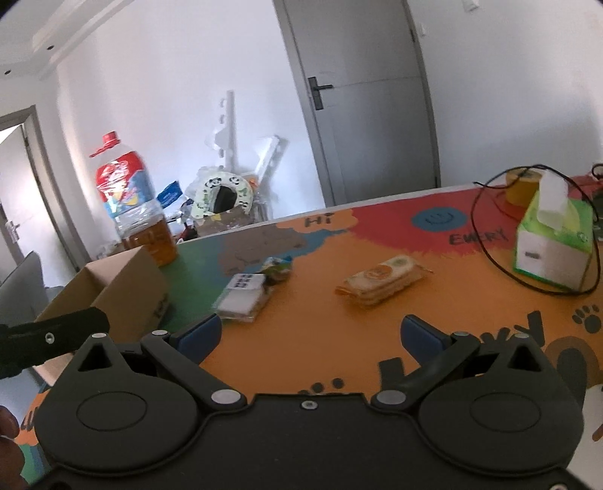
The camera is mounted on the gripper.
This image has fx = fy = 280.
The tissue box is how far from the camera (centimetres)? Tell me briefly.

It's 21 cm away.

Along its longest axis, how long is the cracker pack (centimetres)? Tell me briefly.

That's around 9 cm.

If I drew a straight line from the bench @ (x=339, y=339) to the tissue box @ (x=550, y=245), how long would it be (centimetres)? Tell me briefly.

25 cm

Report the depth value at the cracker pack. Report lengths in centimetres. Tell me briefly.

Its depth is about 29 cm.

